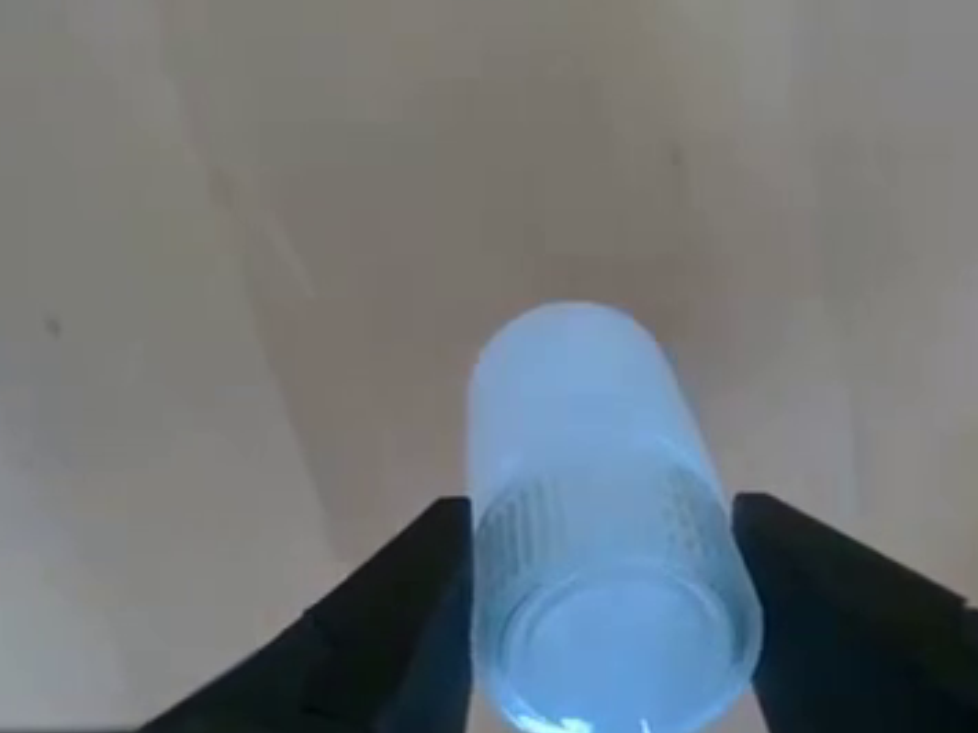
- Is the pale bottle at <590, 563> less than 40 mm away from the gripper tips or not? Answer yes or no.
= Yes
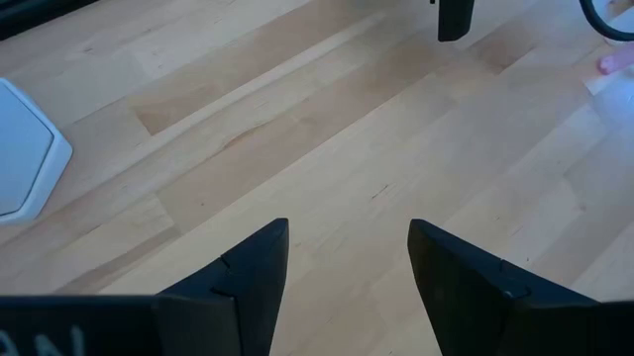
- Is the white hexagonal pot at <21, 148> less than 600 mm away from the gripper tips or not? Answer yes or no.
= Yes
